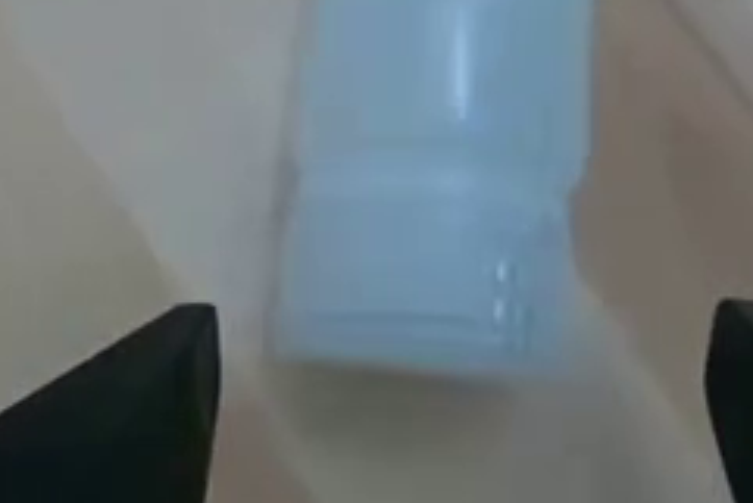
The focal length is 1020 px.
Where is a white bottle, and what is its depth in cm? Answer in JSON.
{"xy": [442, 104], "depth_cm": 10.8}
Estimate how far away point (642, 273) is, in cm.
13.3
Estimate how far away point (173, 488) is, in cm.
8.8
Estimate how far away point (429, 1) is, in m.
0.110
